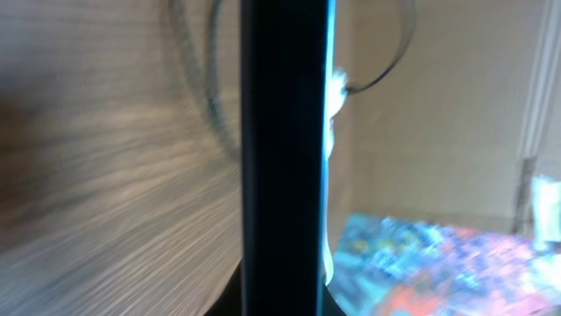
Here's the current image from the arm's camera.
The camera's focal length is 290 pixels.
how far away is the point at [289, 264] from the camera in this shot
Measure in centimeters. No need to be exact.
6 cm or so.
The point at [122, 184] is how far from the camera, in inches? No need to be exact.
Maybe 6 in.
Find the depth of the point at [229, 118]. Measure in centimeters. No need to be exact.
Approximately 26 cm.
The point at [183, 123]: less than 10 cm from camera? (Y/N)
N.
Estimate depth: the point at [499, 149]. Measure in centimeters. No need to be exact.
I'd estimate 73 cm.
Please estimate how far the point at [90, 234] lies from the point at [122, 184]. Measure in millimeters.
Around 30 mm, point to point.
